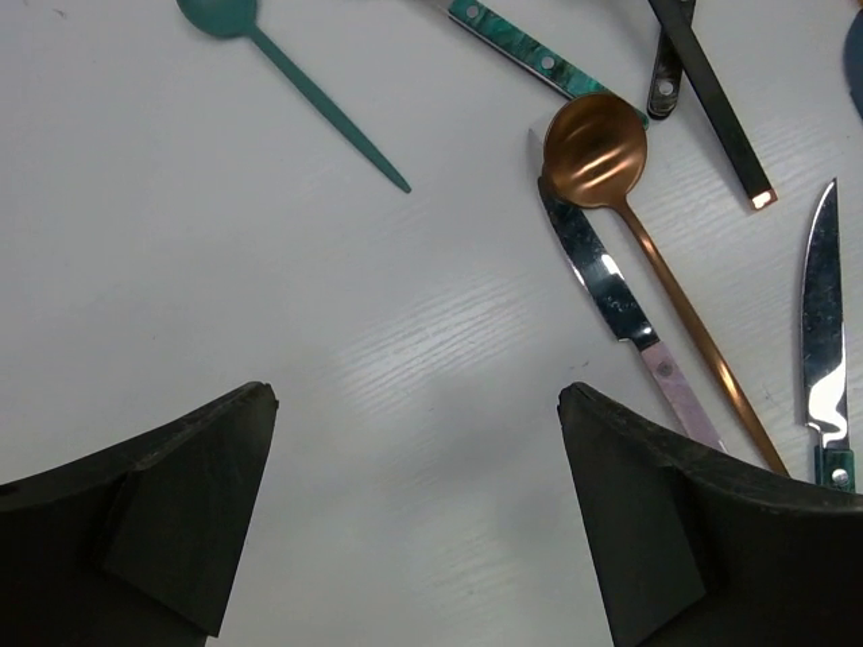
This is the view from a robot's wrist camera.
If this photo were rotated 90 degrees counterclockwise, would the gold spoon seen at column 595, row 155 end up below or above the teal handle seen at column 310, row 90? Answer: above
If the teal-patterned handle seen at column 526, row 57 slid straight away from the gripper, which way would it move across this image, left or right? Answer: right
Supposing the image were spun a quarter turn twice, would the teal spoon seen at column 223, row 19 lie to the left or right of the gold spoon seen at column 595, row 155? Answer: right
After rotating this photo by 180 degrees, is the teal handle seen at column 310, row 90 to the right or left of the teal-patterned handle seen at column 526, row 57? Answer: right
